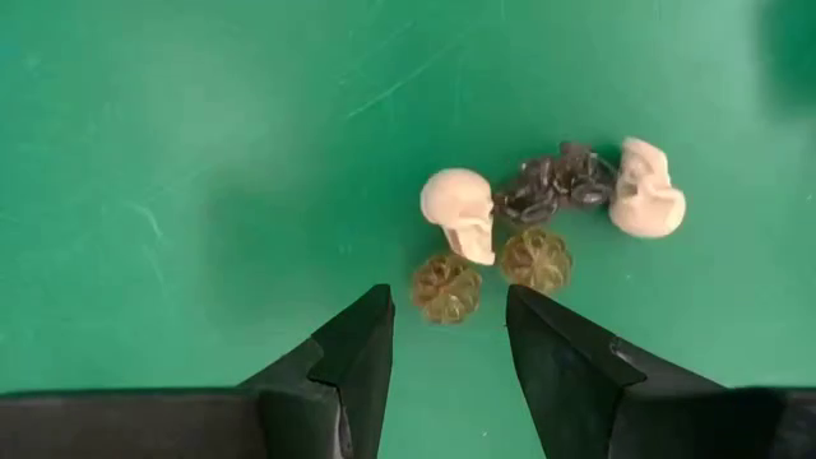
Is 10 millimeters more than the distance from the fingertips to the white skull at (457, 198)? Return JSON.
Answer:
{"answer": false}
